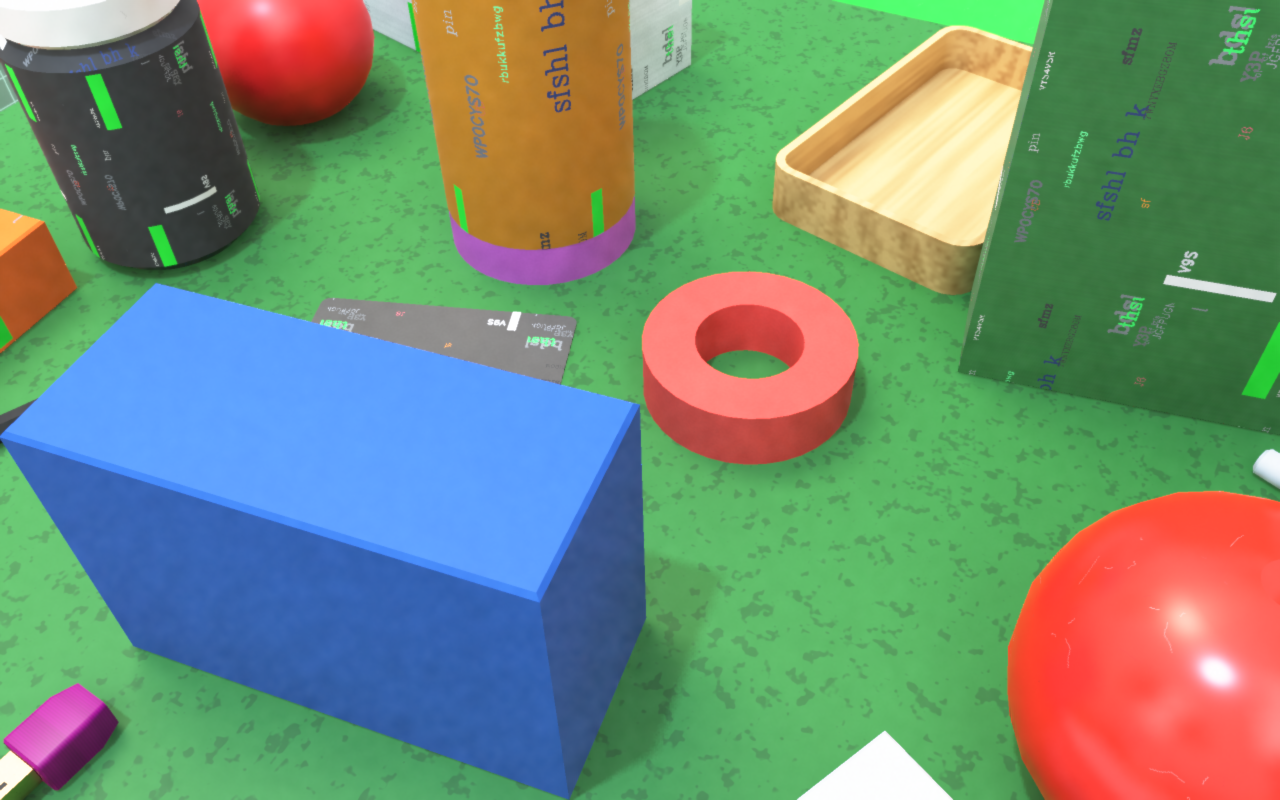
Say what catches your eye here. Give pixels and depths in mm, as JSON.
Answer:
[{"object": "plug", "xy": [55, 742], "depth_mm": 250}, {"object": "block", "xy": [354, 525], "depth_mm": 205}]

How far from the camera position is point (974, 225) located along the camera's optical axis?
1.275 feet

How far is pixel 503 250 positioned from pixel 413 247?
0.138 feet

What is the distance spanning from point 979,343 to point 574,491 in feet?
0.556

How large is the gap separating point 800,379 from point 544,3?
12.5cm

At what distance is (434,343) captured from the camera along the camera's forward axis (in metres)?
0.356

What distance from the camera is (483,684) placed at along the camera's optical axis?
22.5 cm

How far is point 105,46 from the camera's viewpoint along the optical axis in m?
0.327

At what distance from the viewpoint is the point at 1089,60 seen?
0.263 metres

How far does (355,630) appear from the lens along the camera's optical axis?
22.8 centimetres

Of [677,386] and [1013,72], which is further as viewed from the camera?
[1013,72]

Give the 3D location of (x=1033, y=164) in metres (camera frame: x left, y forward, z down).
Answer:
(-0.101, 0.286, -0.060)

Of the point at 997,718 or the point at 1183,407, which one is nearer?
the point at 997,718

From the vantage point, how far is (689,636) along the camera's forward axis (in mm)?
280

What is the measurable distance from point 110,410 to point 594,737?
12.7 centimetres

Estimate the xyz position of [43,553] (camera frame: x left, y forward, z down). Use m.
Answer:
(0.161, 0.302, 0.041)

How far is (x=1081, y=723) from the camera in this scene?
0.205 m

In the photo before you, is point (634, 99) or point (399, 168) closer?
point (399, 168)
